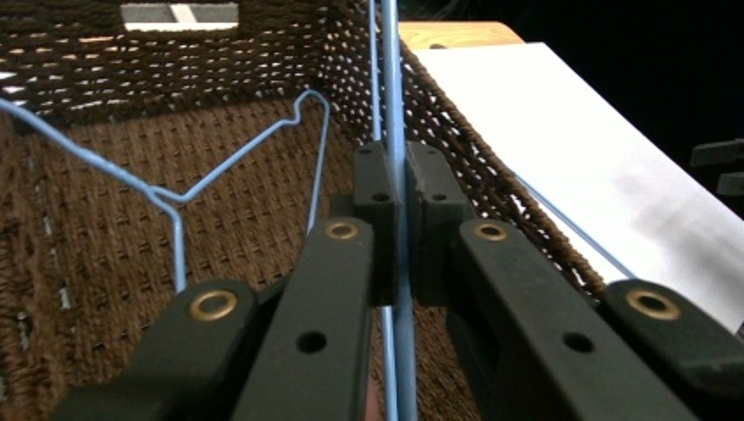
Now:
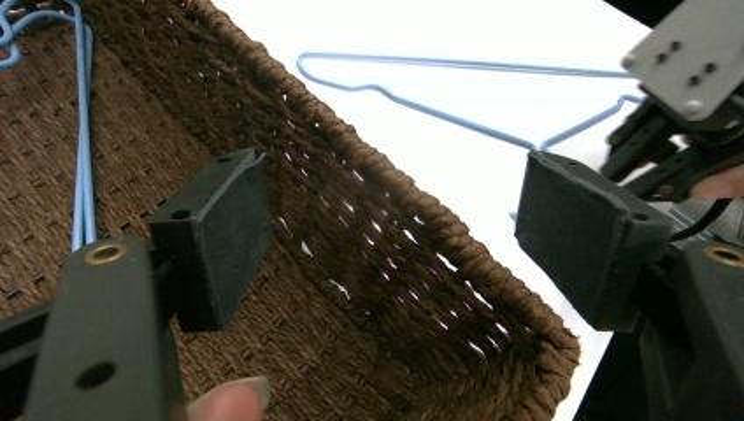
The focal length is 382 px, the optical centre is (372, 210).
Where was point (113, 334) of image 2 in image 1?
on the gripper
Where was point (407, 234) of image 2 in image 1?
hidden
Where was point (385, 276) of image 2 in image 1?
hidden
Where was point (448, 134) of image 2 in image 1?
hidden
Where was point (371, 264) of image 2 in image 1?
hidden
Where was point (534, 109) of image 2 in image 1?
[617, 239]
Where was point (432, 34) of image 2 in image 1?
[545, 160]
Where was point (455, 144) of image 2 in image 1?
hidden
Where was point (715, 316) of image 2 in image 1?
on the gripper
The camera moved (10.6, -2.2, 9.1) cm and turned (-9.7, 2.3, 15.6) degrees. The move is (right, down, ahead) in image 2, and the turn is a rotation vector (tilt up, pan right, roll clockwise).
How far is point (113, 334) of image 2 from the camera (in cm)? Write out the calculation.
Match in image 1: it moves with the camera, so can't triangulate
Estimated depth: about 5.5 cm
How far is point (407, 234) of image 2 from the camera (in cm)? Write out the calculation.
Match in image 1: hidden, so can't triangulate
Estimated depth: about 13.5 cm
